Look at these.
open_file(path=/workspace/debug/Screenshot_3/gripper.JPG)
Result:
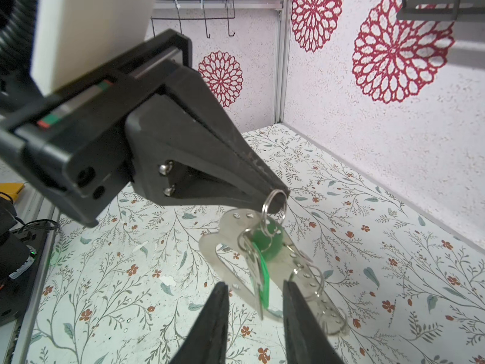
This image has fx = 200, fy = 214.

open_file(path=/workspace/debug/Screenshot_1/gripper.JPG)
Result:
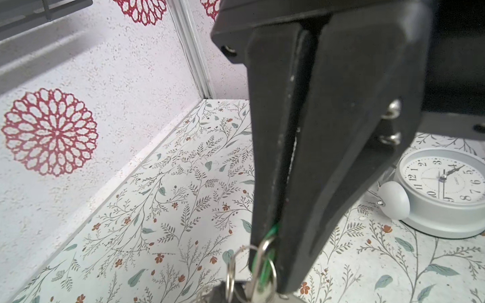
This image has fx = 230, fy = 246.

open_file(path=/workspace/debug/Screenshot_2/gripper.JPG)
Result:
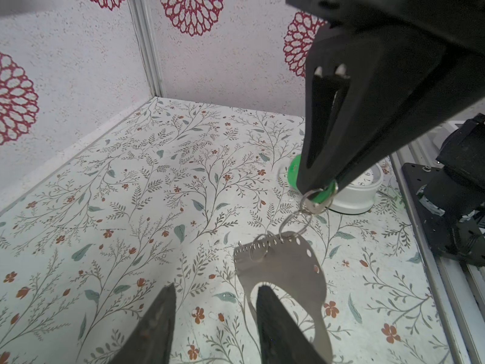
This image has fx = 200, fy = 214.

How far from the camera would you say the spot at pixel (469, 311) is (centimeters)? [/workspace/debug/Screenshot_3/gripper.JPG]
About 28.8 cm from the camera.
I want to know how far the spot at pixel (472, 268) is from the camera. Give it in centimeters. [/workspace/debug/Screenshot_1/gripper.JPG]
I'd estimate 27.5 cm.
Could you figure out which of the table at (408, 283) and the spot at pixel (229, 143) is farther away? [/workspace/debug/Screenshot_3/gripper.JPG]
The table at (408, 283) is further.
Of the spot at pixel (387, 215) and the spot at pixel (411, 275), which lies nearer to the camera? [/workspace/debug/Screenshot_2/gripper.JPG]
The nearer one is the spot at pixel (411, 275).
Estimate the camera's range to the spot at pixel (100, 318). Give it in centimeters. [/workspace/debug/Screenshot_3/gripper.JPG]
Roughly 32.5 cm from the viewpoint.
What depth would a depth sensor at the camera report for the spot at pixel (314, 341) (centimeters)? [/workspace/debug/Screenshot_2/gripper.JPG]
25.1 cm from the camera.
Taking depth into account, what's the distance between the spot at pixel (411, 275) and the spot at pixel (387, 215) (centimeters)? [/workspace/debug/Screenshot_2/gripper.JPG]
About 9.9 cm.
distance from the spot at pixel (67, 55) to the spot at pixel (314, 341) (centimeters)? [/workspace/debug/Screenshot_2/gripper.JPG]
Roughly 70.6 cm in a straight line.
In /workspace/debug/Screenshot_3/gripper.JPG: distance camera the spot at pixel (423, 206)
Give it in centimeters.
43.7 cm from the camera.
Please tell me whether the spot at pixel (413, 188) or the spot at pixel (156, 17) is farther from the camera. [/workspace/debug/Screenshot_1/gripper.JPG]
The spot at pixel (156, 17) is farther.
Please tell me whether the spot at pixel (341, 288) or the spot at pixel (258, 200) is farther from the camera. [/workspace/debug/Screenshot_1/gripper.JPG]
The farther one is the spot at pixel (341, 288).
